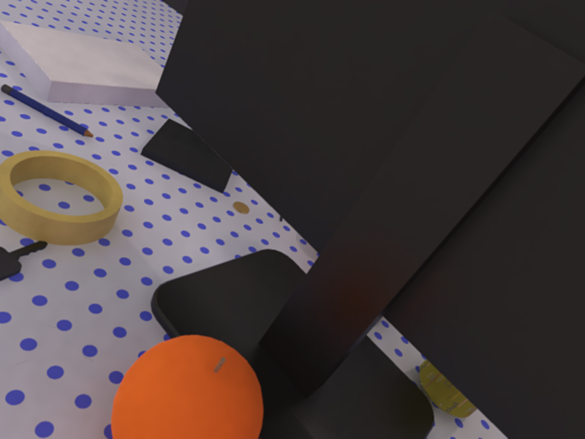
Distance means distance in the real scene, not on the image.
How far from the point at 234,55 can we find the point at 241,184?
21.8cm

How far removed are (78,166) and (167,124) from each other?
183 mm

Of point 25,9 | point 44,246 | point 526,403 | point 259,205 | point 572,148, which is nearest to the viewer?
point 572,148

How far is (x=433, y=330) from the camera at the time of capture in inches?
11.79

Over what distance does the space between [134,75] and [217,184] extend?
200 mm

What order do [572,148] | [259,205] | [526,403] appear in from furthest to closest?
1. [259,205]
2. [526,403]
3. [572,148]

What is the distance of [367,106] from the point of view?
0.302 m

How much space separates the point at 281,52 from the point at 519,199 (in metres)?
0.191

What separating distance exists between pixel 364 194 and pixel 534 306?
116mm

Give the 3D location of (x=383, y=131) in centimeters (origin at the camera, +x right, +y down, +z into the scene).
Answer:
(5.9, -5.7, 29.8)

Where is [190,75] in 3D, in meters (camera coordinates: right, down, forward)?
(-0.087, -0.122, 0.391)

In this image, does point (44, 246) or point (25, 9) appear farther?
point (25, 9)

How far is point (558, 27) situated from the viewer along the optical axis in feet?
0.768

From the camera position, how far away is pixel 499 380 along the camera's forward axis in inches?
11.02

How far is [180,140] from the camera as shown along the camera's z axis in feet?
1.813

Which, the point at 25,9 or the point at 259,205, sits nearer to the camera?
the point at 259,205

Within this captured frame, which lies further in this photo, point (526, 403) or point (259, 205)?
point (259, 205)

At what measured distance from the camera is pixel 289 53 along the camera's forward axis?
33.0cm

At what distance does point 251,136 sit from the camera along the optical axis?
1.190ft

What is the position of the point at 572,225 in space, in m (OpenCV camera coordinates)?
(0.149, 0.003, 0.244)

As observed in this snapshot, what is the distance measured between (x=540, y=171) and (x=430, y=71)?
8.6cm

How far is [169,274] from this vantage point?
0.383m

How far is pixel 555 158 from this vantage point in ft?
0.801
